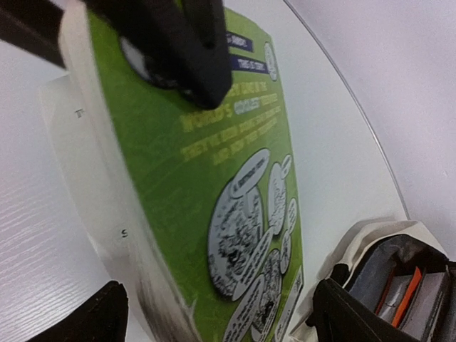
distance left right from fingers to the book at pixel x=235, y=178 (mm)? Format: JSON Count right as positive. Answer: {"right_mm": 2}
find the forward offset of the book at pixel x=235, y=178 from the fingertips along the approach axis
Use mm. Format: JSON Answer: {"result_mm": 8}
